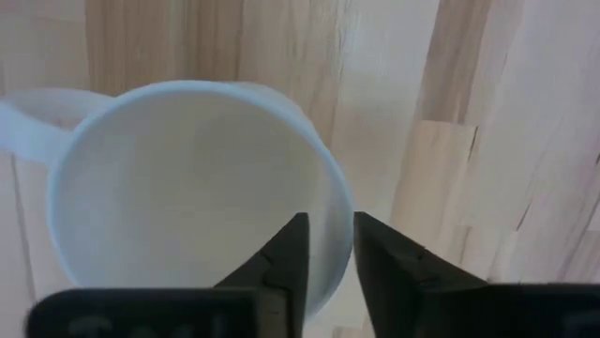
Project the fingertip-to-white mug located at <219, 163> vector onto the approach axis: how long is it, in centimeters?
=> approximately 5.2cm
From the wrist cam's point of view, where is the handle located at <32, 139> relative to the gripper's aim, horizontally and vertically, in centimeters?
=> 8.8cm left and 3.4cm up
am i left of the white mug located at <219, 163>
Return a boolean.
=> false
Looking through the gripper camera, what's the vertical distance between the gripper's aim line and the white mug located at <219, 163>, in centimeters?
=> 0.4cm up
How far off is the handle located at <32, 139> from whoever took this picture, in centimeters?
=> approximately 8.7cm
